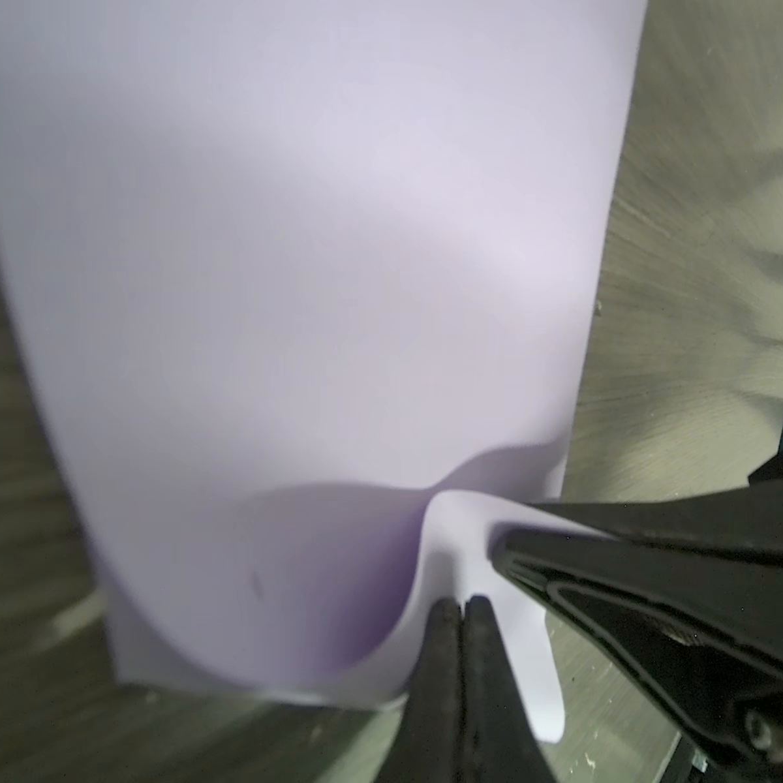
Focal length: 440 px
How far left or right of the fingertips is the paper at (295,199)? 1.9 centimetres left.
